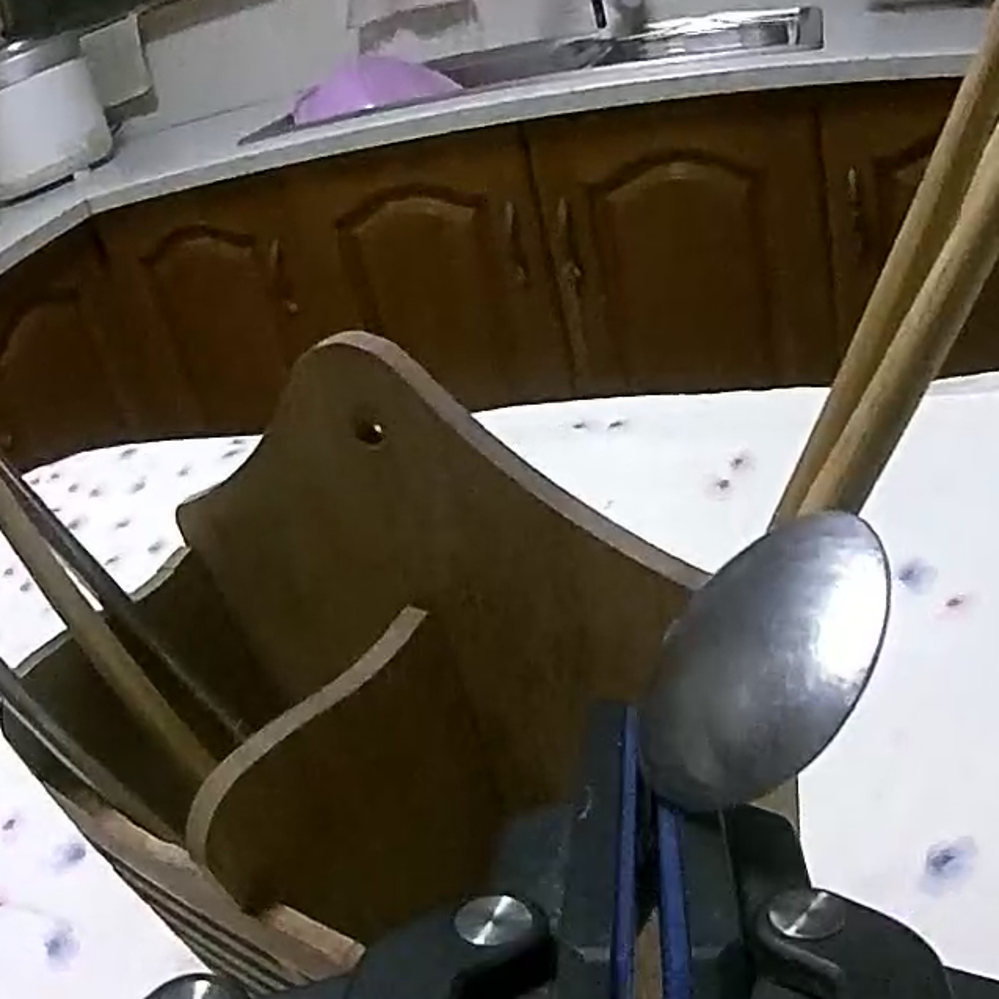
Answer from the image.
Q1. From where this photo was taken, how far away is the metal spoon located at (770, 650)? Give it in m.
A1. It's 0.095 m away.

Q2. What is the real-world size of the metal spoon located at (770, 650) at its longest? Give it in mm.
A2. That's around 36 mm.

